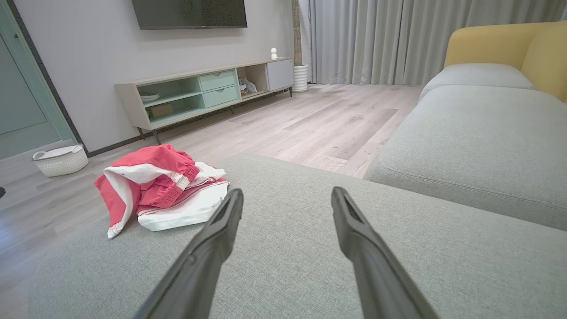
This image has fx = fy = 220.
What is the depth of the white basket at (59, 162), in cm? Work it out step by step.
Actual size ≈ 19.9 cm
Edge pixels: (57, 148), (62, 175)
Size in pixels = sqrt((62 - 57)^2 + (175 - 148)^2) = 27 px
Distance = focal length * actual size / size in pixels = 220 * 19.9 / 27 = 162.1 cm
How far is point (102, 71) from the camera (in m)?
1.688
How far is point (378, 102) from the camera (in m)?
2.399
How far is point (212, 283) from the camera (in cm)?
7.2
